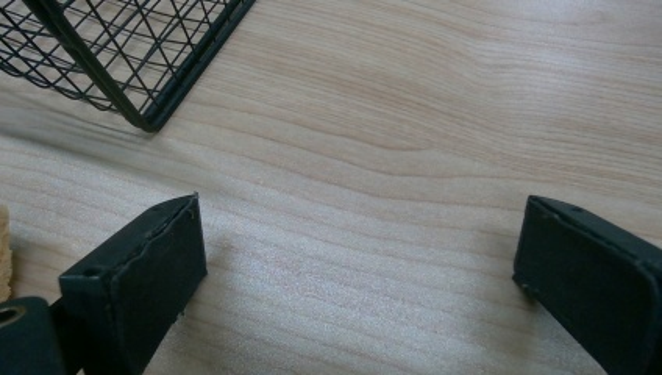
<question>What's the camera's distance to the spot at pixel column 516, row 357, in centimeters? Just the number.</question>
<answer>8.6</answer>
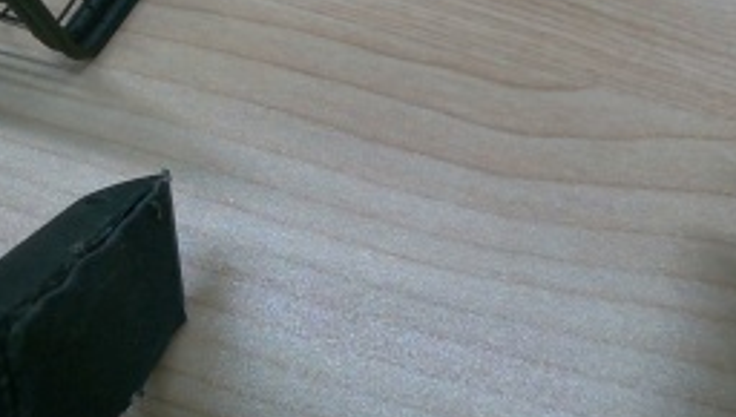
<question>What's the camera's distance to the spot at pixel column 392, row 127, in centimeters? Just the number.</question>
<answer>11.1</answer>
